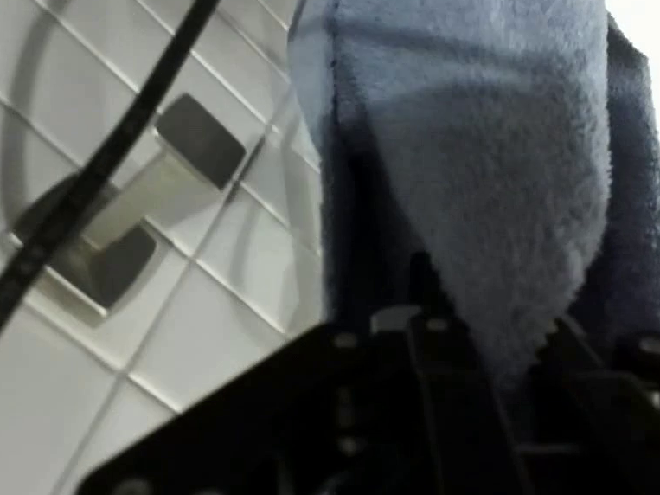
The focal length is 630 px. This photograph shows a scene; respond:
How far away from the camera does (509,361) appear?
0.130 metres

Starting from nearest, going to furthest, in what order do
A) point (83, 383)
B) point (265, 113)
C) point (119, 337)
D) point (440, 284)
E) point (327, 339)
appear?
point (327, 339), point (440, 284), point (83, 383), point (119, 337), point (265, 113)

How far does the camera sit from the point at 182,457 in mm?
90

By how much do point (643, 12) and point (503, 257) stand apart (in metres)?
1.363

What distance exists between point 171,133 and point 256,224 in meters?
0.155

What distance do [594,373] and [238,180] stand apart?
291 mm

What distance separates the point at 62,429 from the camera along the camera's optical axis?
0.732ft

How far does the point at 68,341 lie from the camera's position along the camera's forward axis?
9.48 inches

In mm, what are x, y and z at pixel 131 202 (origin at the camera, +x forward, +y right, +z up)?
(239, -74, 17)

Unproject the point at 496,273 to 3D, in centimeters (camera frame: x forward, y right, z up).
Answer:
(14.8, 3.9, -0.6)

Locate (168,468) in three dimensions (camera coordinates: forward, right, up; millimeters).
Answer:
(88, -22, -30)

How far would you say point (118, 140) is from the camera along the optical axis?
313 mm

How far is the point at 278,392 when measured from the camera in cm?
10.4

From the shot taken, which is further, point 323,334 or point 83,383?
point 83,383

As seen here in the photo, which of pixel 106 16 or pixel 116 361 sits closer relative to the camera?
pixel 116 361

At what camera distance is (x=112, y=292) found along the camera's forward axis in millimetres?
256

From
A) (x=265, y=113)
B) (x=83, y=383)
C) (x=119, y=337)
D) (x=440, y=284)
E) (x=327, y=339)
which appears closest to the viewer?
(x=327, y=339)

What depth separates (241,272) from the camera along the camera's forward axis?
0.334m

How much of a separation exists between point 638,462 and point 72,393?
0.660 ft

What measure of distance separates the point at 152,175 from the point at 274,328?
0.128 metres

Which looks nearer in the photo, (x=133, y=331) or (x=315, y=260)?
(x=133, y=331)

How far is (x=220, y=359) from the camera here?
292 mm

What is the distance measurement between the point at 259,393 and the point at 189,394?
0.579 ft
